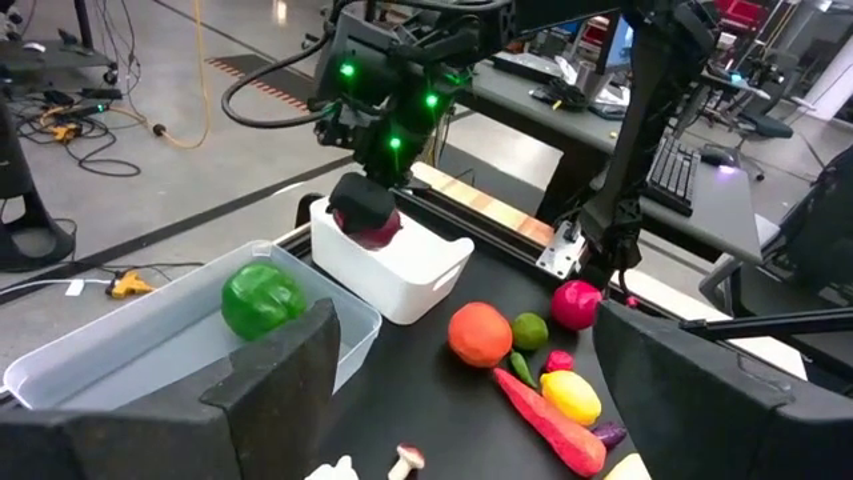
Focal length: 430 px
Query: If the green pepper at (261,294) is dragged toward the red pepper at (581,451), which side of the green pepper at (261,294) trails, right or left?
Result: Left
Query: Someone told to hand over the left one of the red pepper at (581,451) and the green pepper at (261,294), as seen in this photo, gives the red pepper at (581,451). Was that wrong?
Result: Yes
